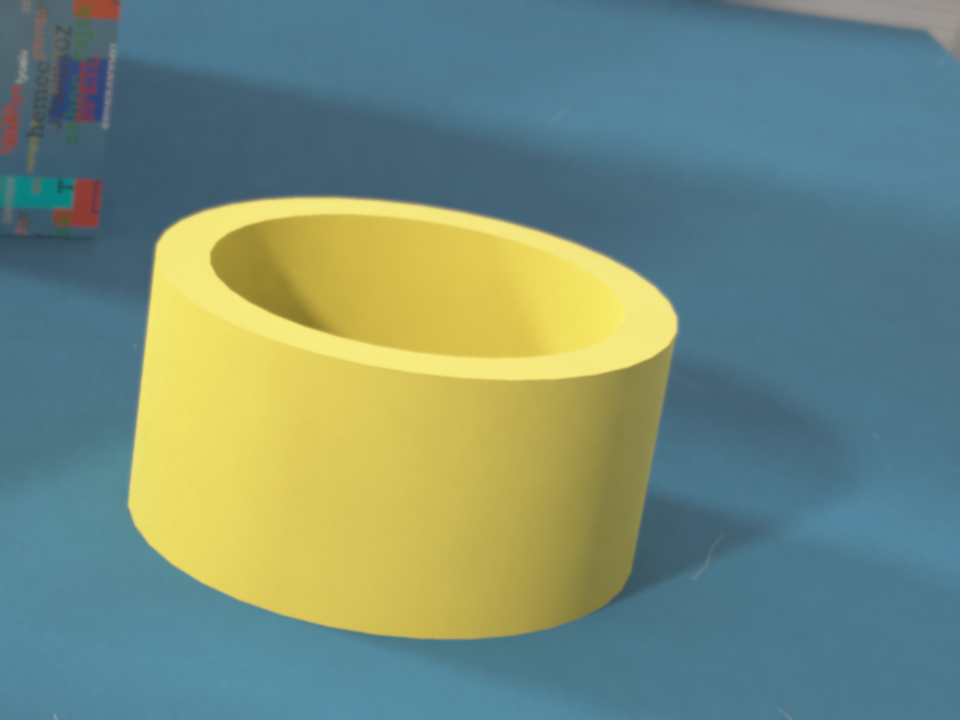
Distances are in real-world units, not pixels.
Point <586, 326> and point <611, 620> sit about 6.1 cm from each other.
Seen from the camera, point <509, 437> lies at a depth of 41.1 cm.
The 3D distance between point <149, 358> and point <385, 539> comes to 5.9 cm.
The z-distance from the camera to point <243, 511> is 41.9 cm.
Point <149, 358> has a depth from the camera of 43.9 cm.
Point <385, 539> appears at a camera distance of 41.3 cm.
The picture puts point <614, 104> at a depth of 80.2 cm.
